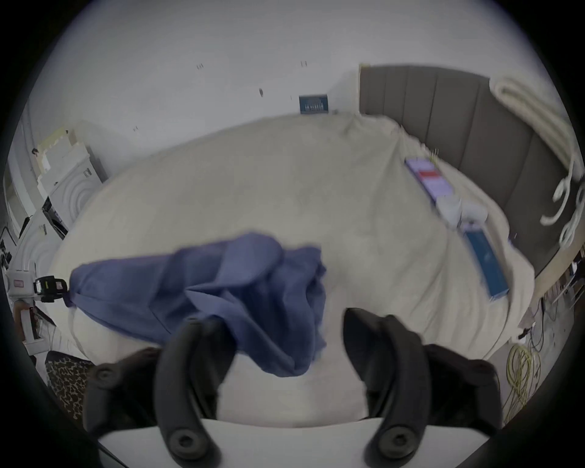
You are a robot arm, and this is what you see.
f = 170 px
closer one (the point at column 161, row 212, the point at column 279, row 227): The point at column 279, row 227
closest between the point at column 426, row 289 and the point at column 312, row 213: The point at column 426, row 289
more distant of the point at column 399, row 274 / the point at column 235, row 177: The point at column 235, row 177
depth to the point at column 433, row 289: 0.172 meters
